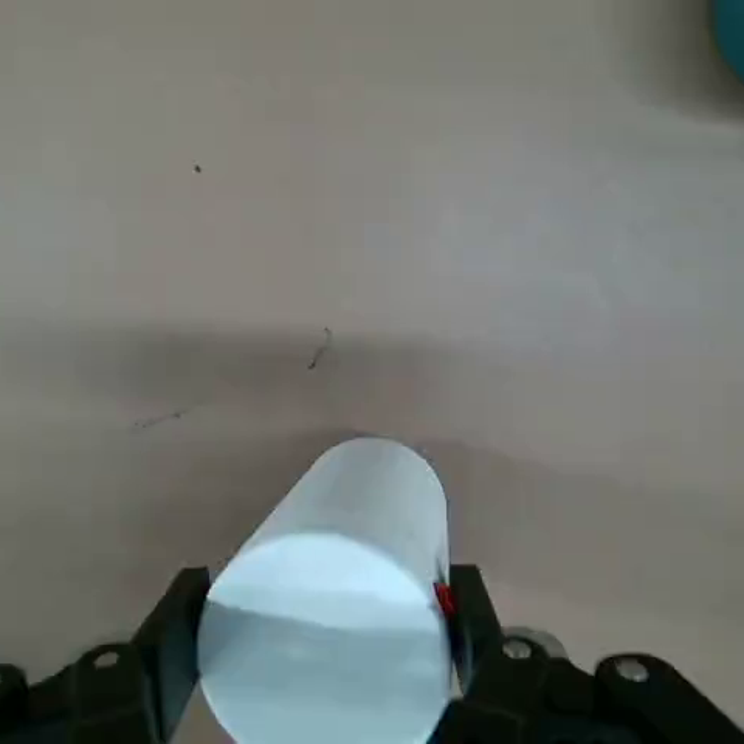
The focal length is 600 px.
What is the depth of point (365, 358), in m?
0.267
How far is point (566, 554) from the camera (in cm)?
27.0
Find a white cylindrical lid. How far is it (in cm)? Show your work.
Position in the image: (324, 650)
Endpoints: (211, 591), (433, 591)
Size in pixels = 433 − 211 = 222 px
Actual size ≈ 4.6 cm
Depth = focal length × actual size ÷ size in pixels = 600 × 4.6 ÷ 222 = 12.4 cm
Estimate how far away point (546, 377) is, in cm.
26.2
